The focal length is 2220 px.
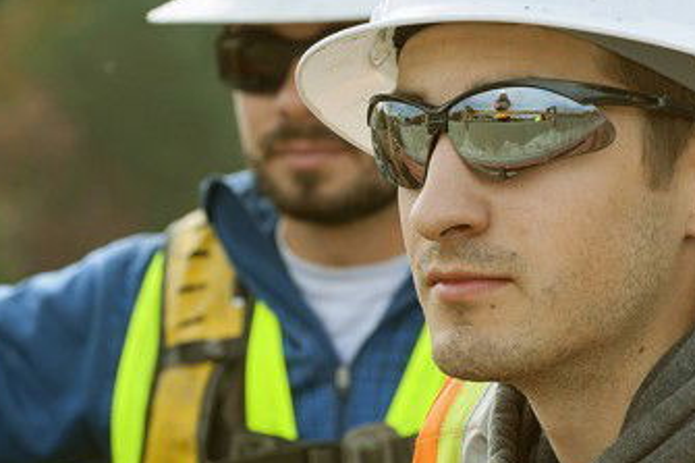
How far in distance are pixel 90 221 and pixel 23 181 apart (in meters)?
2.25

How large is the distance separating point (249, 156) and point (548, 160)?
1980mm

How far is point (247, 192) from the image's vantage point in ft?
15.6

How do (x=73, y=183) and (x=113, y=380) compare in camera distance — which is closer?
(x=113, y=380)

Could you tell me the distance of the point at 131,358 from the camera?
4.53 m

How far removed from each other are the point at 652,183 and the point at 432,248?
0.93ft

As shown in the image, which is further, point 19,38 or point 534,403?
point 19,38

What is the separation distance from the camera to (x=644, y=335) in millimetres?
2764

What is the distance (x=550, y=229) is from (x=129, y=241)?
87.7 inches

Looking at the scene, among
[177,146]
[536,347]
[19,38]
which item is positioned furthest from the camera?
[19,38]

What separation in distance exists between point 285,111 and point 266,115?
0.05m

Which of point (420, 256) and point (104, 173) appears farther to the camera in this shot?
point (104, 173)

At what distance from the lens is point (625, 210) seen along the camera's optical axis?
8.90ft

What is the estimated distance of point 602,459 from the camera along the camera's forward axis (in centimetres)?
259

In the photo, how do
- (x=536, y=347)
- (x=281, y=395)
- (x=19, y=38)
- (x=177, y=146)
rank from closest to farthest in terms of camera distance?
1. (x=536, y=347)
2. (x=281, y=395)
3. (x=177, y=146)
4. (x=19, y=38)

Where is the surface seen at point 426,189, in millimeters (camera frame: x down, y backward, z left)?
(-52, -2780, -99)

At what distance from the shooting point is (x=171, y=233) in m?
4.75

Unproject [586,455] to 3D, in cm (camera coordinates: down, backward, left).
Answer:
(29, -284, -30)

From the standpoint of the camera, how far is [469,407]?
3.11 meters

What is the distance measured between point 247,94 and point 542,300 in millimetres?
1993

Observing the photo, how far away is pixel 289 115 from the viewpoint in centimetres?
453

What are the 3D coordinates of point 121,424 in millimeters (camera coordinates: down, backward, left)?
(390, -4503, 457)

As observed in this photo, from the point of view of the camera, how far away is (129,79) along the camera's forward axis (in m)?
55.4
